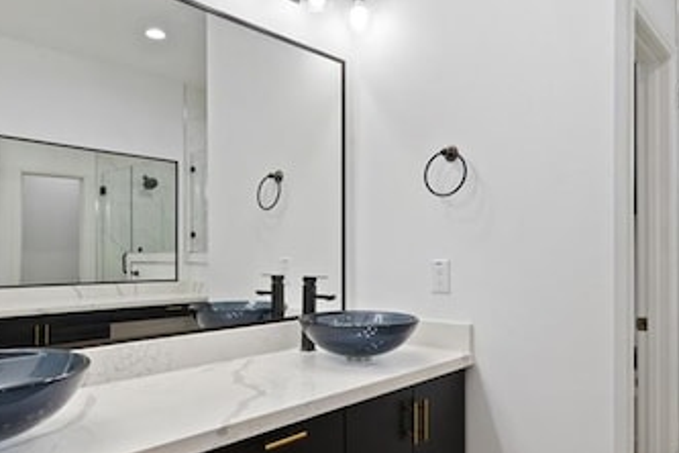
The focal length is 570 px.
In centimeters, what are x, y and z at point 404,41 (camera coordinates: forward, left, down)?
(232, -26, -73)

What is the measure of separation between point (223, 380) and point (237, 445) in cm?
43

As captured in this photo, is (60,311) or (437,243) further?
(437,243)

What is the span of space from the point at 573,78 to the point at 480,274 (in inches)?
28.2

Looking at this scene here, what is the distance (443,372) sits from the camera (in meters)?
1.91

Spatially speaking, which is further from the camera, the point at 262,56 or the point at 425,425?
the point at 262,56

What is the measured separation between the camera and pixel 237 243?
6.89 ft

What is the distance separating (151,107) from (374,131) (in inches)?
36.3

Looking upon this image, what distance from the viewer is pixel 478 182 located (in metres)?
2.06

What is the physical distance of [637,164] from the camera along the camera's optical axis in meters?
2.44

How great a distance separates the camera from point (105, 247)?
1.71 meters

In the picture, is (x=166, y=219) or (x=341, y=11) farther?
(x=341, y=11)

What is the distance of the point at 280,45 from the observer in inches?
88.6

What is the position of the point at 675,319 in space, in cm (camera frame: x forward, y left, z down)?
(241, -144, 40)

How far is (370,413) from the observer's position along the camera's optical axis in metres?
1.63

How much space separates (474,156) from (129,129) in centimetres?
118

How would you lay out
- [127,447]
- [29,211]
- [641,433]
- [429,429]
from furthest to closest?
[641,433] → [429,429] → [29,211] → [127,447]

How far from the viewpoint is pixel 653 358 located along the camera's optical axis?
2.38 metres

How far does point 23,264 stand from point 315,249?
1089 millimetres

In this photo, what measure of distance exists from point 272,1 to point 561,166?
1.23 m

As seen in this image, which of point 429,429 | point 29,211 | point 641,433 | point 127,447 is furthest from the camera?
point 641,433

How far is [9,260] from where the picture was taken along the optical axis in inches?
59.6

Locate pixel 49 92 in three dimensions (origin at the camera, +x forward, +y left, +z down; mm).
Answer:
(1620, 806, -369)
